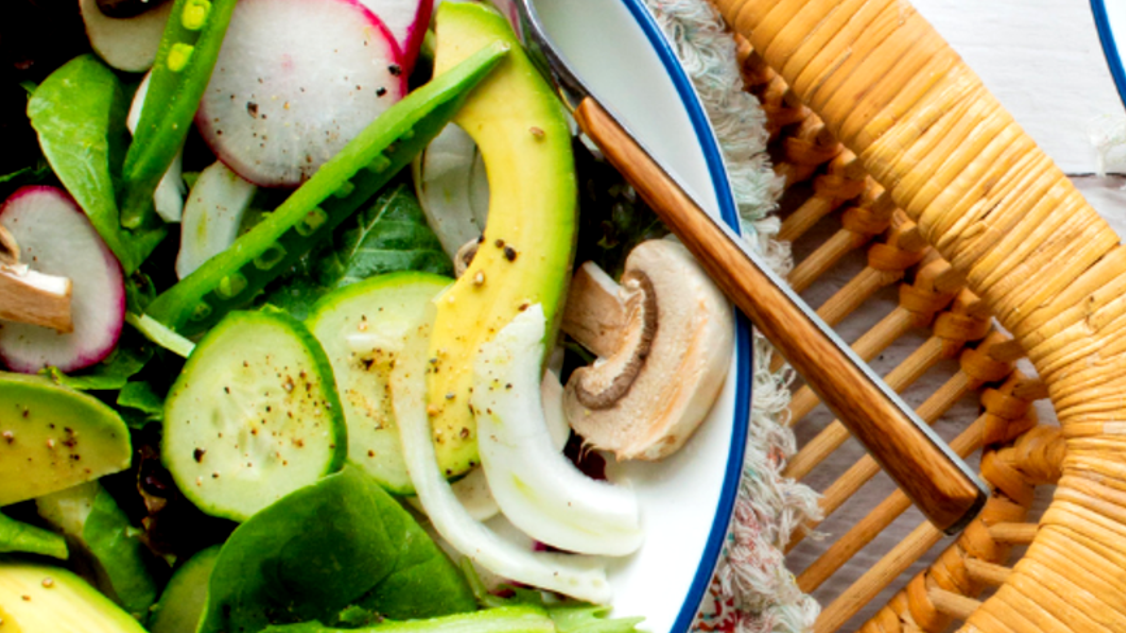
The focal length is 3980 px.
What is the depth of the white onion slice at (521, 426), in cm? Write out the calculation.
Opposite edges: (511, 319), (627, 555)
Physical size ≈ 5.4 cm
Size in the image = sqrt((627 - 511)^2 + (555 - 319)^2) = 263 px
Depth = focal length * physical size / size in the image = 3980 * 5.4 / 263 = 81.7 cm
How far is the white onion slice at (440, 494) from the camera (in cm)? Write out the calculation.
Opposite edges: (398, 350), (598, 604)
Physical size ≈ 6.7 cm
Size in the image = sqrt((598 - 398)^2 + (604 - 350)^2) = 323 px
Depth = focal length * physical size / size in the image = 3980 * 6.7 / 323 = 82.6 cm
